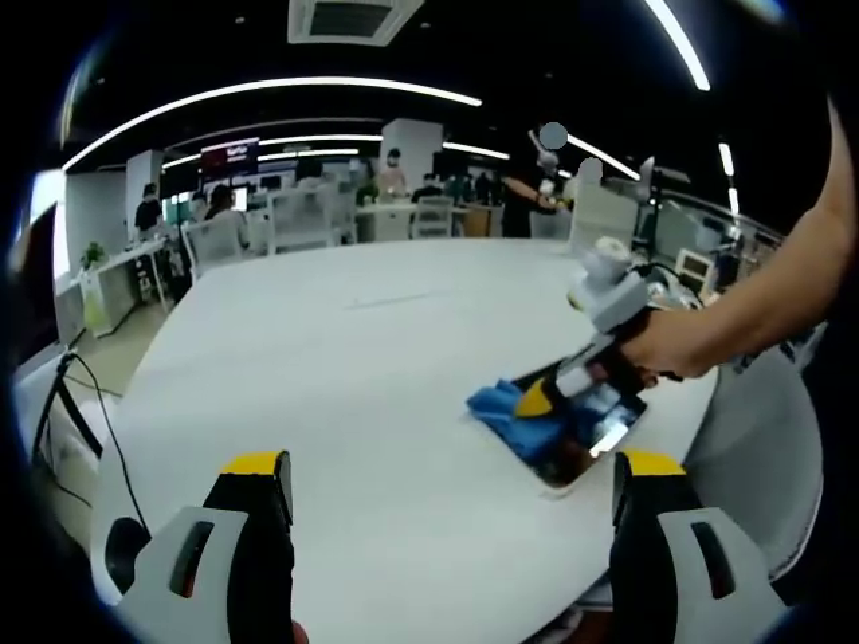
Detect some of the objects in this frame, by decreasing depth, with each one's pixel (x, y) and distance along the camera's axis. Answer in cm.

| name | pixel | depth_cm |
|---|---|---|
| computer monitor | [446, 164] | 391.7 |
| white chair | [432, 215] | 320.4 |
| computer monitor | [240, 195] | 206.4 |
| white chair | [301, 218] | 174.3 |
| white chair | [557, 226] | 163.4 |
| white chair | [599, 212] | 117.9 |

